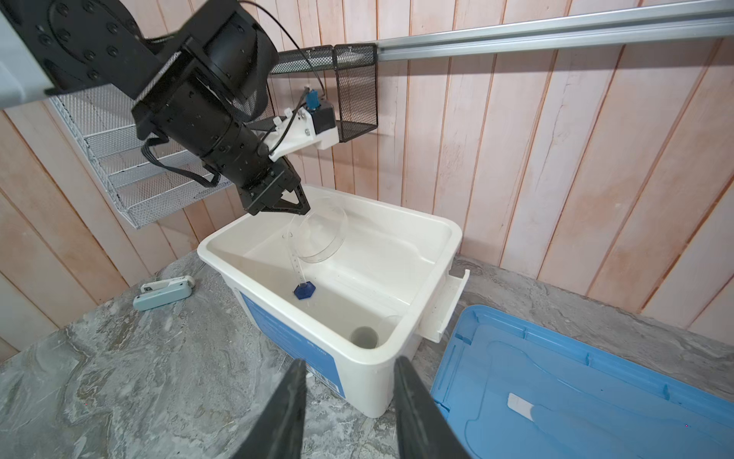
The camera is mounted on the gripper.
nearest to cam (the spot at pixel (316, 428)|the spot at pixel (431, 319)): The spot at pixel (431, 319).
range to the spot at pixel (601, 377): 340 mm.
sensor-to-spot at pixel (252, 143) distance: 275 mm.
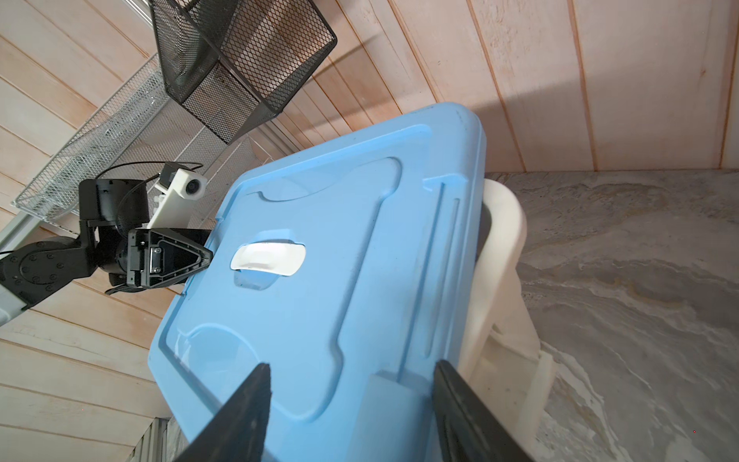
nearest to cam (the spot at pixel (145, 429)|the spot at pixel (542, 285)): The spot at pixel (542, 285).
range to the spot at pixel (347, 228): 169 mm.
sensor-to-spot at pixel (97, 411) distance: 567 mm.
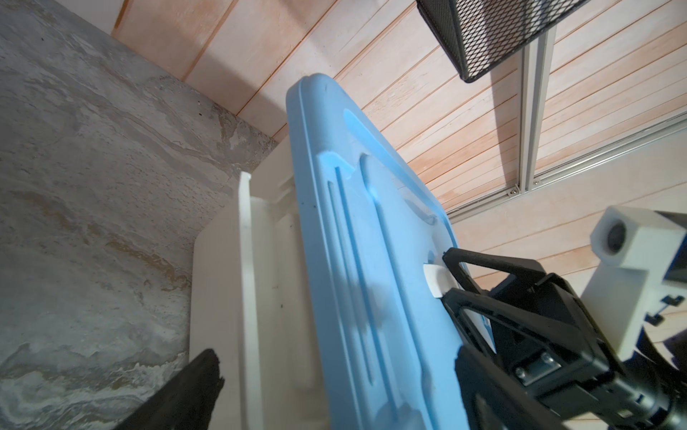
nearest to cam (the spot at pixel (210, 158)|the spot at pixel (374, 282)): The spot at pixel (374, 282).
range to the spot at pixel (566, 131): 595 mm.
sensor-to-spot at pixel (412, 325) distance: 121 mm.
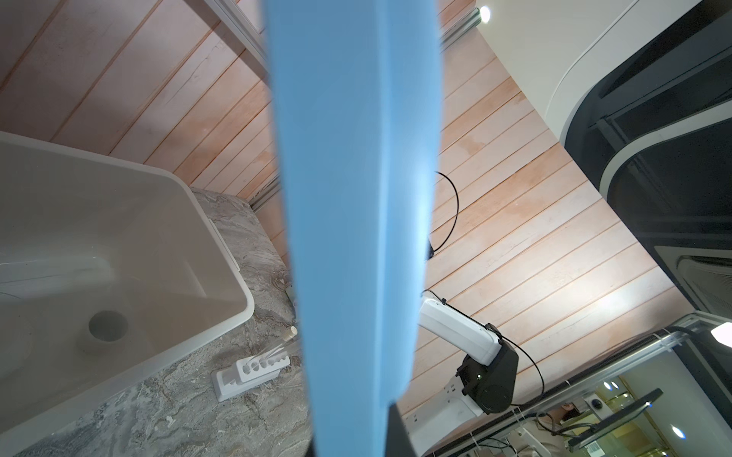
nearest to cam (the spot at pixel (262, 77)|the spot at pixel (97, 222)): The spot at pixel (97, 222).
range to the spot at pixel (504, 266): 826 mm.
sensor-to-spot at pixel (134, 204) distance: 368 mm.
